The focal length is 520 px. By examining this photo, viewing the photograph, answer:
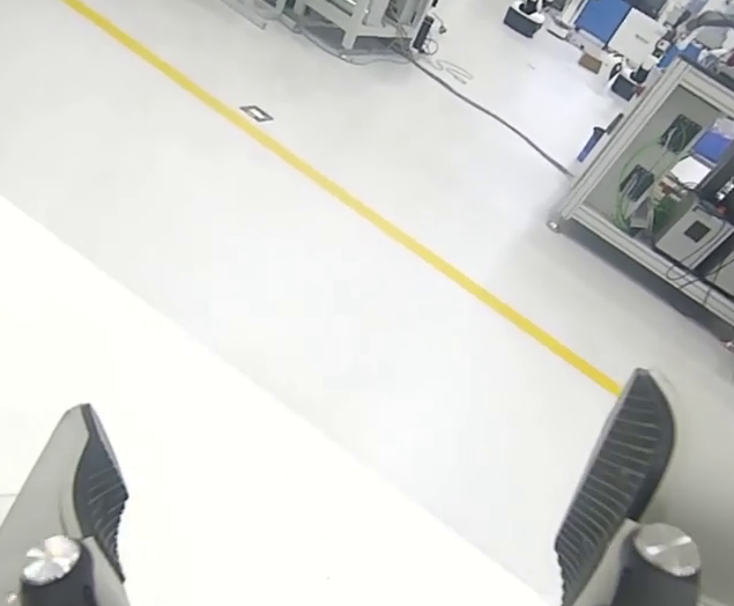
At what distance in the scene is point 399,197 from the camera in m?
2.56

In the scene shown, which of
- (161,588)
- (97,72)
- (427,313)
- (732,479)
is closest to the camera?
(732,479)

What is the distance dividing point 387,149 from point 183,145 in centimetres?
118.0

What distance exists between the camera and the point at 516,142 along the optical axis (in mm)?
3904

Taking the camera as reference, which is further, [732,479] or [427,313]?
[427,313]

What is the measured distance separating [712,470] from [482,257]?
2.44 meters

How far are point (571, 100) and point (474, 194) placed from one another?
2.87 metres

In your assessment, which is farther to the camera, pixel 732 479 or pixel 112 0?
pixel 112 0

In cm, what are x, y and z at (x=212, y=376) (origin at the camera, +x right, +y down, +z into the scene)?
(-13.4, 6.6, 43.4)

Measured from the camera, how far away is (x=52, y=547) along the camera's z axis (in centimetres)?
7.5

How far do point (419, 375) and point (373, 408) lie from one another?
0.25m

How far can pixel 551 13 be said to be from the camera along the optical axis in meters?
6.05

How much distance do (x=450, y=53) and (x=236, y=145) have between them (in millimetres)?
3114

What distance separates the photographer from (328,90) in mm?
3152

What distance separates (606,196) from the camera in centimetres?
296.6

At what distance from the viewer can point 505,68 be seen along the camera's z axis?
509.0 centimetres

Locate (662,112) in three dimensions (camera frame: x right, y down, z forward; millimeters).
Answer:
(1449, -904, 2742)

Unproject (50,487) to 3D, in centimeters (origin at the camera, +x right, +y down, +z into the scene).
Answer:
(-5.8, 3.4, 8.8)

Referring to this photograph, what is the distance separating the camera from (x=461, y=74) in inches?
176.22

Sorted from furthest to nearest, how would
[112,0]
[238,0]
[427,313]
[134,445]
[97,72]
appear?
[238,0], [112,0], [97,72], [427,313], [134,445]

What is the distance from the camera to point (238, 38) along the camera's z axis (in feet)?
10.26

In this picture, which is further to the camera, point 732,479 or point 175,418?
point 175,418

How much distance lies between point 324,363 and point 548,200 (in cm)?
232.5
